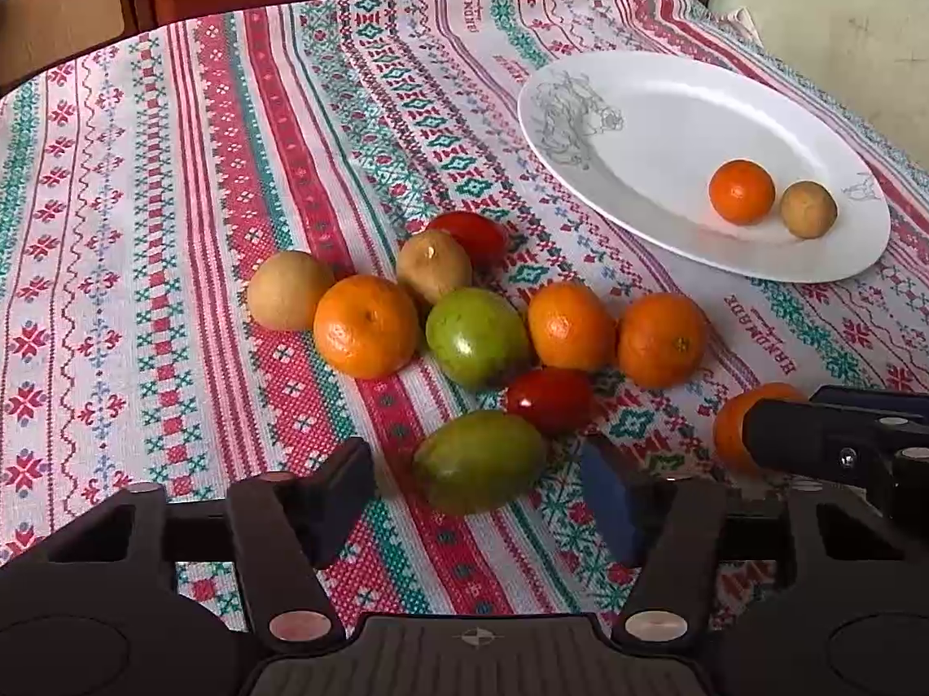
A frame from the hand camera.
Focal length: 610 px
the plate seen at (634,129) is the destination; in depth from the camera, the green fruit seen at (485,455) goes farther
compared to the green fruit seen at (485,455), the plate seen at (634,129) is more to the right in this shot.
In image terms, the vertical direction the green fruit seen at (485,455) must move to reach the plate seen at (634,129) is up.
